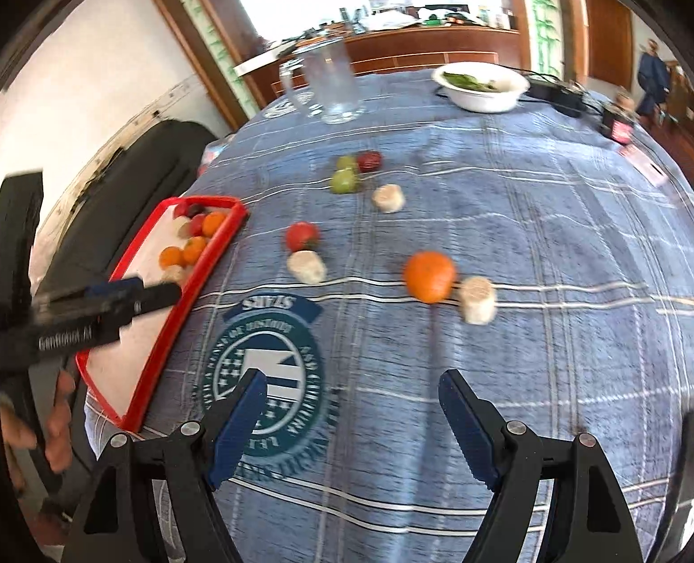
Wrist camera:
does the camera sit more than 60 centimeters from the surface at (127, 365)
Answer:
no
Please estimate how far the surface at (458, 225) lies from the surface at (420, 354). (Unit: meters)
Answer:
0.120 meters
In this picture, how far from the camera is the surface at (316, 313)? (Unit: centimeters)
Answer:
21.6 centimeters
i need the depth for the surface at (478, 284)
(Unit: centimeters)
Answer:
16.2 centimeters
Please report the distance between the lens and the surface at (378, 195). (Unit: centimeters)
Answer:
24.9 centimeters
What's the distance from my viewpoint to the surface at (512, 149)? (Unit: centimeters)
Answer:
26.0 centimeters
